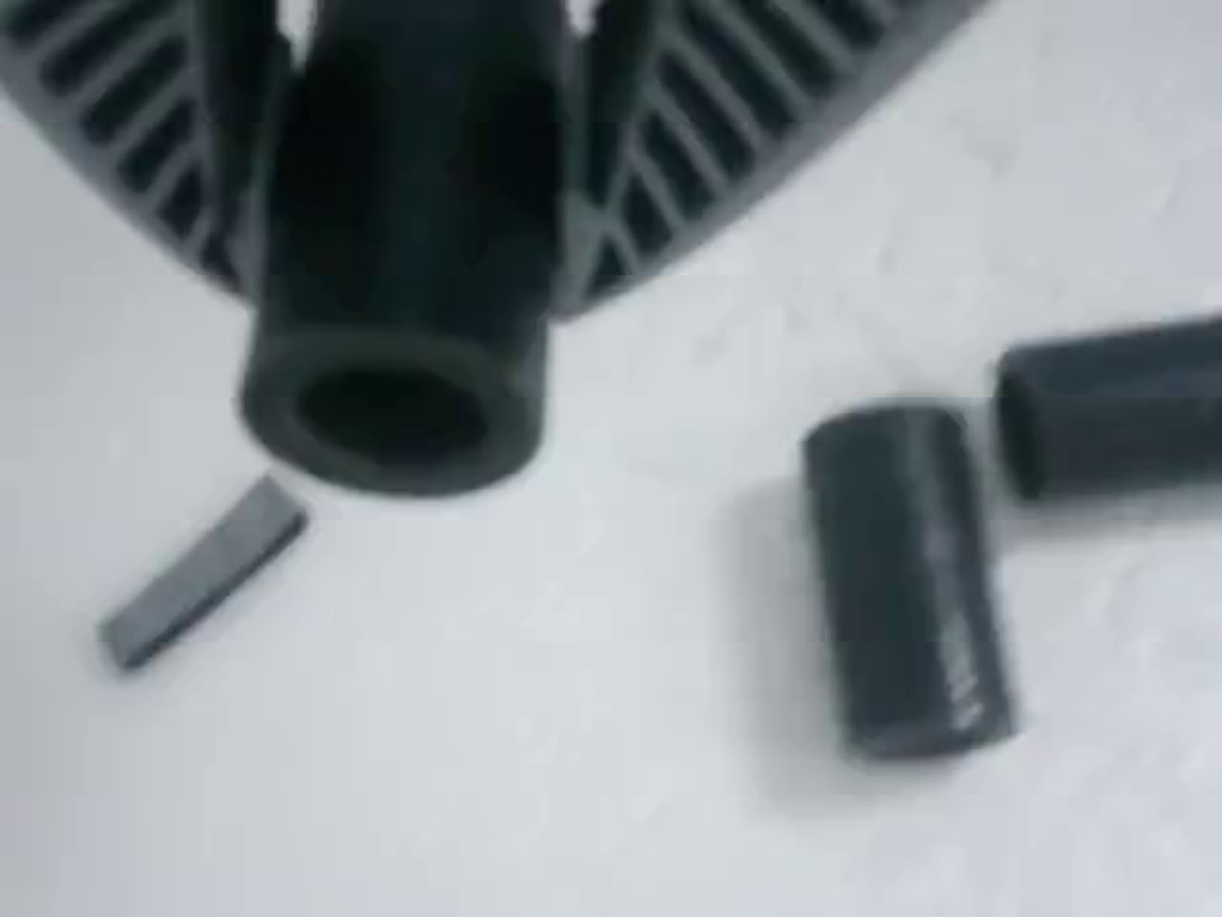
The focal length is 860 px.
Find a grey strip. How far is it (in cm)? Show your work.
Pixel: (201, 575)
Edge pixels: (114, 659), (291, 496)
Apparent size = √((291 − 114)² + (659 − 496)²) = 241 px
True size ≈ 6.0 cm
Depth = focal length × true size ÷ apparent size = 860 × 6.0 ÷ 241 = 21.4 cm
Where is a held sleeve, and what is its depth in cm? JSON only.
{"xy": [411, 289], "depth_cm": 10.4}
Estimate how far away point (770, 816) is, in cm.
23.6
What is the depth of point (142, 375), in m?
0.19
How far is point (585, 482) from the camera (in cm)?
20.7
